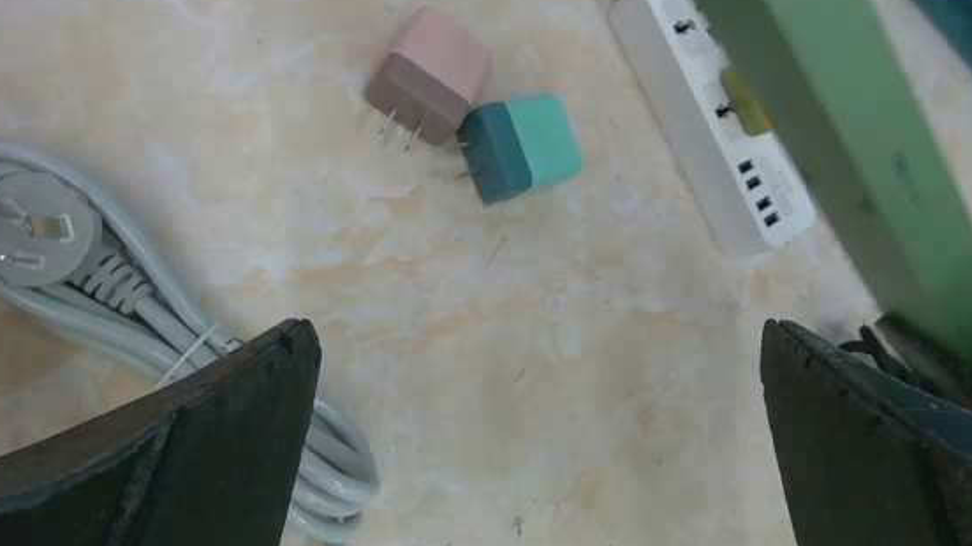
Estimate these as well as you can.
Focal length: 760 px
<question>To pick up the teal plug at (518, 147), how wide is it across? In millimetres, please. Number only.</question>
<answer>50</answer>
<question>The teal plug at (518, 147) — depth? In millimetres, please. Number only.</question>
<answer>337</answer>
